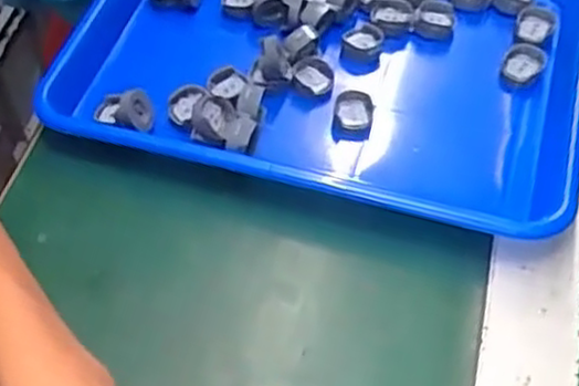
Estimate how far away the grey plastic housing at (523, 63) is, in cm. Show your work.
Opposite edges: (501, 65), (545, 65)
True span ≈ 2.9 cm
Span in pixels = 545 - 501 = 44 px
Focal length ≈ 760 px
Depth = focal length × true span / span in pixels = 760 × 2.9 / 44 = 50.1 cm
